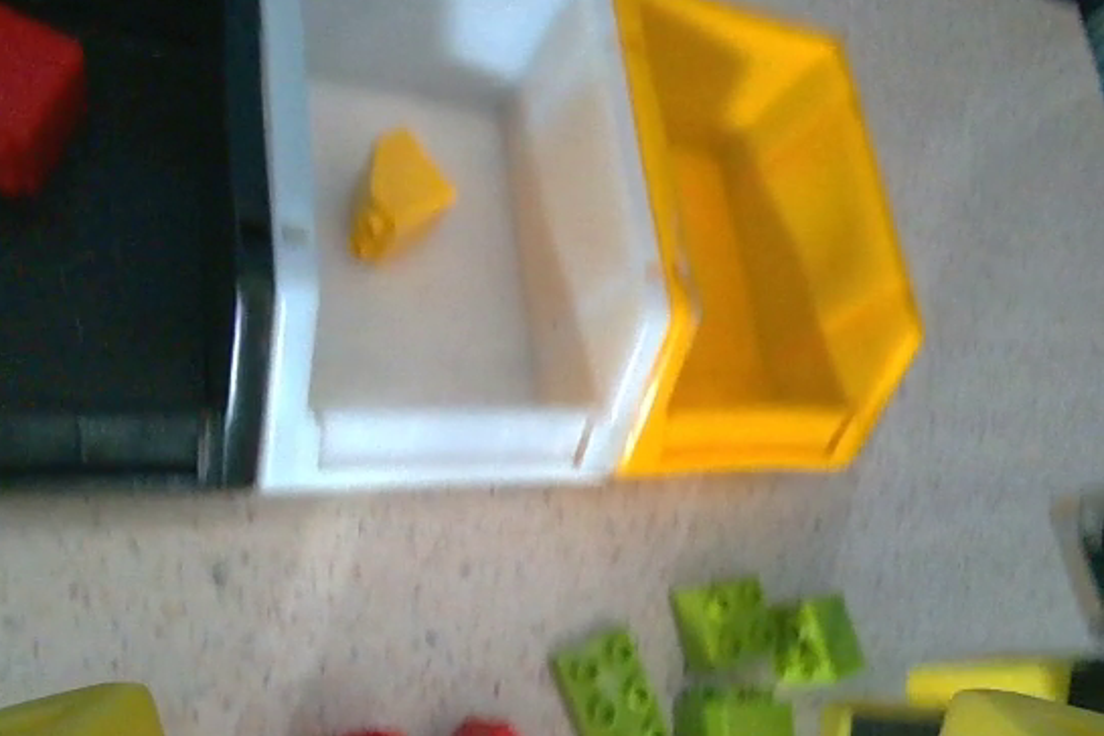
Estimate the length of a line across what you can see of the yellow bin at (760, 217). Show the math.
True span ≈ 18.1 cm
Edges: (763, 18), (770, 469)
Apparent span = √((770 - 763)² + (469 - 18)²) = 451 px
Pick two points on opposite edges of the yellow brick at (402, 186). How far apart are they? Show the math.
True span ≈ 3.7 cm
Edges: (351, 224), (435, 163)
Apparent span = √((435 - 351)² + (224 - 163)²) = 104 px
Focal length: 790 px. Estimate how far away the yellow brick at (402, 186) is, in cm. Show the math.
Distance from the camera = focal length × true span / apparent span = 790 × 3.7 / 104 = 28.1 cm
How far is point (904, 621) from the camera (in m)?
0.368
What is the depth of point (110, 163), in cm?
26.3
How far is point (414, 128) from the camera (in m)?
0.320
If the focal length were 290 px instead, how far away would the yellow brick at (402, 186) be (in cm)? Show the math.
Distance from the camera = focal length × true span / apparent span = 290 × 3.7 / 104 = 10.3 cm
